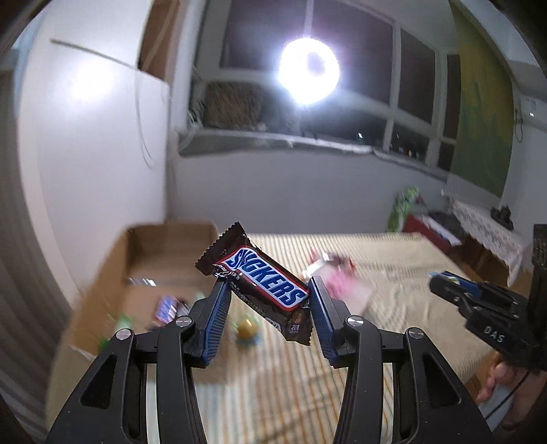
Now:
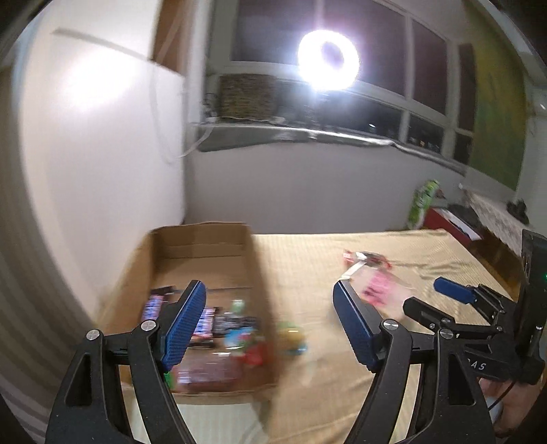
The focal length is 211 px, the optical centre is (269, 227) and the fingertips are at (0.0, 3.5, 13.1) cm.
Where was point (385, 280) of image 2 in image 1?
[344, 280]
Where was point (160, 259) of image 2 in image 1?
[134, 254]
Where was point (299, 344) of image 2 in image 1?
[254, 334]
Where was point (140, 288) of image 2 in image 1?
[115, 280]
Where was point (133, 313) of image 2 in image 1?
[106, 300]
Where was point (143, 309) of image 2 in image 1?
[116, 298]
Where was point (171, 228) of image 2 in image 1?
[146, 226]
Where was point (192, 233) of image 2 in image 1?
[165, 231]
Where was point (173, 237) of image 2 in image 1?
[147, 234]
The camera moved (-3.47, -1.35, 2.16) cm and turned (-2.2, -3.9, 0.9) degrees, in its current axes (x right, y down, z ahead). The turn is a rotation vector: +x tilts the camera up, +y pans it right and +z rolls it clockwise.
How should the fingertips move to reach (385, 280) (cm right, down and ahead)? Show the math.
In image 1: (344, 280)
Lens distortion: too large to triangulate
Estimated depth ≈ 26.2 cm
Right of the camera ≈ 16.6 cm
Down from the camera ≈ 7.6 cm
From the fingertips = (right, down, depth) − fingertips = (16.6, 7.6, 26.2) − (0.0, 3.5, 13.1) = (16.6, 4.1, 13.1) cm
Between the fingers? no
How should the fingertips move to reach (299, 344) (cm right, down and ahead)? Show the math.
In image 1: (254, 334)
Lens distortion: too large to triangulate
Estimated depth ≈ 21.3 cm
Right of the camera ≈ 3.5 cm
Down from the camera ≈ 13.3 cm
From the fingertips = (right, down, depth) − fingertips = (3.5, 13.3, 21.3) − (0.0, 3.5, 13.1) = (3.5, 9.8, 8.2) cm
Between the fingers? no
